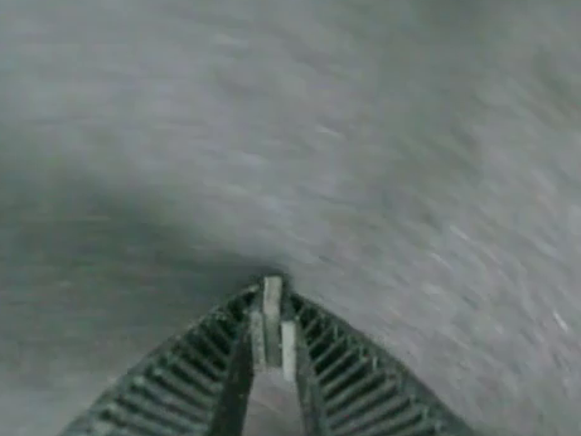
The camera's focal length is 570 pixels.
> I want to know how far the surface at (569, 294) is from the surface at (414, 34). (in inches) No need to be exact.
3 in.
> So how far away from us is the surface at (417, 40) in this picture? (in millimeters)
101 mm.
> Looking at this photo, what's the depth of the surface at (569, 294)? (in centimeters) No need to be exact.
13 cm.
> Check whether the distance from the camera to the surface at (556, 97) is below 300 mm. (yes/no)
Yes.
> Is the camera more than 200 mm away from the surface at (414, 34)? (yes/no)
No.
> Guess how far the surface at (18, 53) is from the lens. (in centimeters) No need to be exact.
10 cm.
